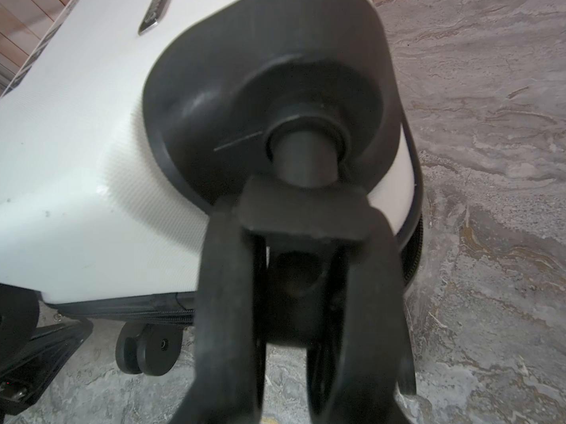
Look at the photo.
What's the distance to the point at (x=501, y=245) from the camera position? ~9.9 inches.
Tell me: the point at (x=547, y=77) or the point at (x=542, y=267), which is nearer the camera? The point at (x=542, y=267).
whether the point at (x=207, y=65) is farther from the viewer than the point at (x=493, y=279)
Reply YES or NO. NO.
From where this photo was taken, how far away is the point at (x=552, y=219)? ~9.7 inches.
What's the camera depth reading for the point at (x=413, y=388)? ~9.4 inches.
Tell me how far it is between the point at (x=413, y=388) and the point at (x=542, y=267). ~5.9 inches.
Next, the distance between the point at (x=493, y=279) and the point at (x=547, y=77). ~8.8 inches.
